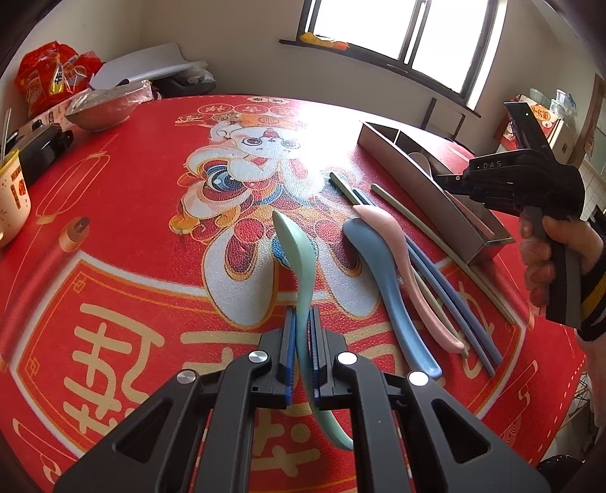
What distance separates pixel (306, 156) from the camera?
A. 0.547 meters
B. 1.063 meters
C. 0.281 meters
C. 0.281 meters
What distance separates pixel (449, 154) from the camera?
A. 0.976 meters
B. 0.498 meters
B. 0.498 meters
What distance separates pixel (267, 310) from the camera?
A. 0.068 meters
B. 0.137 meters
B. 0.137 meters
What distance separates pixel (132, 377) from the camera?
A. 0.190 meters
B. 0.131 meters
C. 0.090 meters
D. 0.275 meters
C. 0.090 meters
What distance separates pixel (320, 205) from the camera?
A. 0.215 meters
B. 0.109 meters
A. 0.215 meters
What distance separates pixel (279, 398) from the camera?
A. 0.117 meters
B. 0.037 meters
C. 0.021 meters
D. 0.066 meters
D. 0.066 meters
